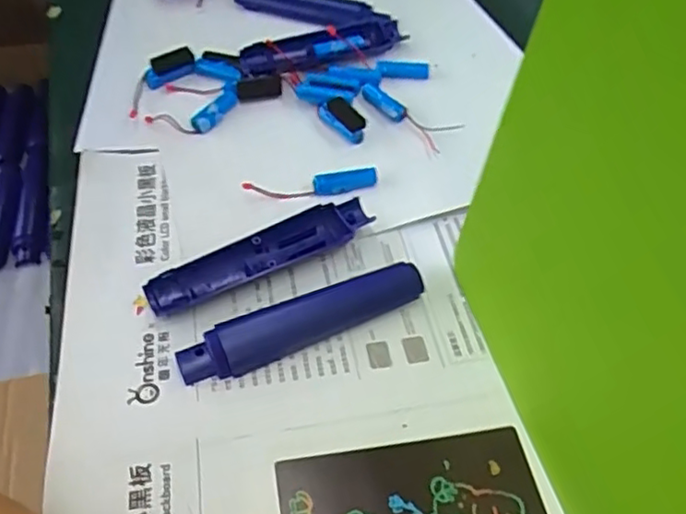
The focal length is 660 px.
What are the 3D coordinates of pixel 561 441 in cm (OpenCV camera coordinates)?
(18.8, 15.9, 56.6)

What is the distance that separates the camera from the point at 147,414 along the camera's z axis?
0.397 m

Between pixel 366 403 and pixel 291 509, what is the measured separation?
76 mm

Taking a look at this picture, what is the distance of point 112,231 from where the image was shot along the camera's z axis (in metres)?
0.491

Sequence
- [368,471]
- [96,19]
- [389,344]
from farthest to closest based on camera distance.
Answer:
[96,19]
[389,344]
[368,471]

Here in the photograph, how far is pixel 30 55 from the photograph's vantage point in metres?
0.691

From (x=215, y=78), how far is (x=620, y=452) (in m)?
0.479

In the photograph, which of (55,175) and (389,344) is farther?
(55,175)

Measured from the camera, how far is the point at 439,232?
49.7cm

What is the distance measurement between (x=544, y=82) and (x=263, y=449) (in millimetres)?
258

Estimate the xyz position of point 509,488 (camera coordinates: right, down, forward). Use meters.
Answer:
(0.094, 0.131, 0.372)

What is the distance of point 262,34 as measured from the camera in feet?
1.865

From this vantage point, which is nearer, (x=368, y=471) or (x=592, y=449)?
(x=368, y=471)

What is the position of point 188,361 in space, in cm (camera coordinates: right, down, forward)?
(-9.6, 6.5, 40.8)

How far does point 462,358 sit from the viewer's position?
0.425 meters

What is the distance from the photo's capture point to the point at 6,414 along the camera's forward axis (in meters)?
0.527

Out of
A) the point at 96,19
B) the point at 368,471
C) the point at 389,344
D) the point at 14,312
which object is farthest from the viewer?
the point at 14,312

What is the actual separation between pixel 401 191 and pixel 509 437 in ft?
0.700

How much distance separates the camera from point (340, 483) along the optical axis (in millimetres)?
373

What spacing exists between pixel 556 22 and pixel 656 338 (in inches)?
12.47

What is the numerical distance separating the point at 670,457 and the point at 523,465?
0.887 feet

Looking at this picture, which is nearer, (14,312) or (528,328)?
(528,328)

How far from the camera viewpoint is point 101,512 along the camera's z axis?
354 millimetres
